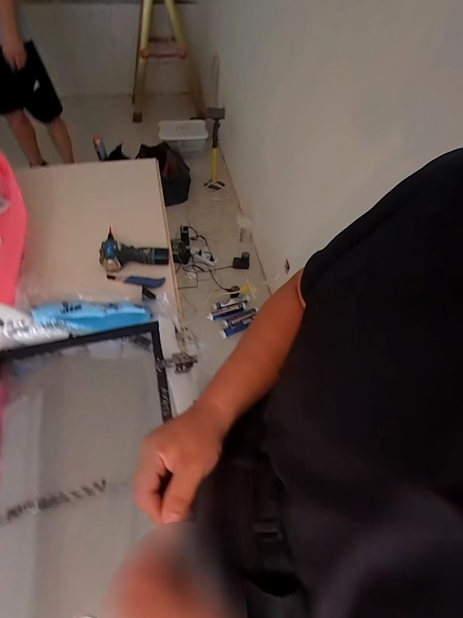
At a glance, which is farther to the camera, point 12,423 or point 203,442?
point 12,423

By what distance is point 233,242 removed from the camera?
2120 millimetres

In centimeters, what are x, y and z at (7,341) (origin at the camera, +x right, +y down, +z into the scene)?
(-54.5, 7.9, 72.2)

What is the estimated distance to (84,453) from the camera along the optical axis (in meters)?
0.667

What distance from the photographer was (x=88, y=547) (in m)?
0.576

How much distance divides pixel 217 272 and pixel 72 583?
1.610 metres

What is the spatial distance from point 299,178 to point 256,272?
2.414 feet

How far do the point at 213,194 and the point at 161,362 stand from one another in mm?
2118

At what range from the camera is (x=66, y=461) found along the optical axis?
0.651 meters

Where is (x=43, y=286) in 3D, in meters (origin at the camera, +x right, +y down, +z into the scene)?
(-0.518, -0.061, 0.819)

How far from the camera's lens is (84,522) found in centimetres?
59.2

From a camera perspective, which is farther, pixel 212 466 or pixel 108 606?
pixel 108 606

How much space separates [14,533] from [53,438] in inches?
6.75

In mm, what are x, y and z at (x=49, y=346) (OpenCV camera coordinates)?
(-452, 92, 739)

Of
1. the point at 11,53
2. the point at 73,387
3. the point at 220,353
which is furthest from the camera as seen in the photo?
the point at 11,53

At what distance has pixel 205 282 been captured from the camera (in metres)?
1.910

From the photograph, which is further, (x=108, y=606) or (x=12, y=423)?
(x=12, y=423)

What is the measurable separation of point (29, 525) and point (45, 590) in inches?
4.38

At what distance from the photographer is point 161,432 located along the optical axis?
32.8 centimetres

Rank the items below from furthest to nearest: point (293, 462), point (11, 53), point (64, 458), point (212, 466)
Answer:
1. point (11, 53)
2. point (64, 458)
3. point (212, 466)
4. point (293, 462)

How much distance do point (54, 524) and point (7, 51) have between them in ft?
8.340

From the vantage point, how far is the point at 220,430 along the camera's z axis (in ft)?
1.126

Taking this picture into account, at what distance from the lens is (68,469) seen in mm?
643
